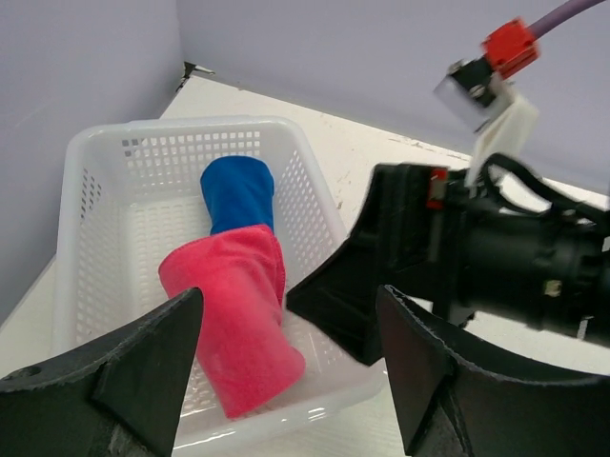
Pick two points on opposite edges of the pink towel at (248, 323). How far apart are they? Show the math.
Real size ≈ 15.6 cm
Endpoints: (208, 237), (281, 392)
Apparent size = sqrt((281 - 208)^2 + (392 - 237)^2) = 171 px
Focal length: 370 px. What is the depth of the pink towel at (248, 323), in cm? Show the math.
Depth = focal length * real size / apparent size = 370 * 15.6 / 171 = 33.8 cm
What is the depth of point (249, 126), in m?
0.46
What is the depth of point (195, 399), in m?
0.36
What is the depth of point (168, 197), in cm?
49.1
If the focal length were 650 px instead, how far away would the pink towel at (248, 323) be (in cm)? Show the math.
Depth = focal length * real size / apparent size = 650 * 15.6 / 171 = 59.3 cm
